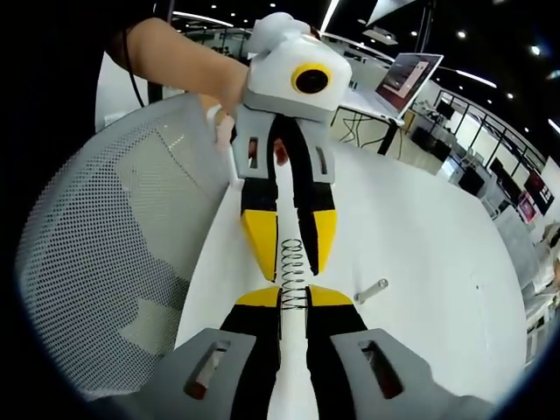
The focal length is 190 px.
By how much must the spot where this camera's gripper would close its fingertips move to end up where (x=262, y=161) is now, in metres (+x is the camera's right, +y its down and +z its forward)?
(-0.022, -0.094, 0.002)

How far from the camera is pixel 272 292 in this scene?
0.324 ft

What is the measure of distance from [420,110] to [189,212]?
18.912ft

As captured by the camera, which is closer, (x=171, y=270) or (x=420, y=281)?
(x=171, y=270)

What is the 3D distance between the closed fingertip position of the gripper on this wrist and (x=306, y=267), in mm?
110

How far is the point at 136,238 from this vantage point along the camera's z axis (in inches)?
5.90

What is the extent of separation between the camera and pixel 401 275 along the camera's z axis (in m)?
0.245

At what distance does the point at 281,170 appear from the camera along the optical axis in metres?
0.373

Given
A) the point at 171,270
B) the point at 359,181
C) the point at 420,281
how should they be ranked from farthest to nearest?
1. the point at 359,181
2. the point at 420,281
3. the point at 171,270

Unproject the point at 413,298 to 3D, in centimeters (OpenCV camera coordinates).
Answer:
(19.7, 14.5, 21.5)

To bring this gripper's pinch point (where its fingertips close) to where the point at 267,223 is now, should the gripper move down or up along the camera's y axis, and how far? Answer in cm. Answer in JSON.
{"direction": "up", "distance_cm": 5.1}

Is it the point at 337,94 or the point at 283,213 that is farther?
the point at 283,213

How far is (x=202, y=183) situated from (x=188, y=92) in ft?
0.480

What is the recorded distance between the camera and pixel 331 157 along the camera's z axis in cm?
15.2

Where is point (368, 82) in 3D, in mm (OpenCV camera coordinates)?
(2173, -3328, 3823)

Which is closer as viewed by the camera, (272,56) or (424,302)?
(272,56)

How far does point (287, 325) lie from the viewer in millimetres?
175

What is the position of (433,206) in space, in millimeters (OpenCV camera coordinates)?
(424, -1, 418)

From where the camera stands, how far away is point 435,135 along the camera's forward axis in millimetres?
3434

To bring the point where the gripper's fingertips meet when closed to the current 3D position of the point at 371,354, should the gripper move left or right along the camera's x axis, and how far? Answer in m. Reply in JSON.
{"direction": "right", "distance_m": 0.026}

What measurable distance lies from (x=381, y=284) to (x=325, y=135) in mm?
164

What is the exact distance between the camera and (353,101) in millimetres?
428

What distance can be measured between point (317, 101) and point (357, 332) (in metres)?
0.144

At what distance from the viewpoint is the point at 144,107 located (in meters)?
0.145

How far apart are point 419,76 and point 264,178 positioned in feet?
1.729

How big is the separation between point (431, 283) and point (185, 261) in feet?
1.326

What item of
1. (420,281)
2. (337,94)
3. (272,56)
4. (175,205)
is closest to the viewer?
(272,56)
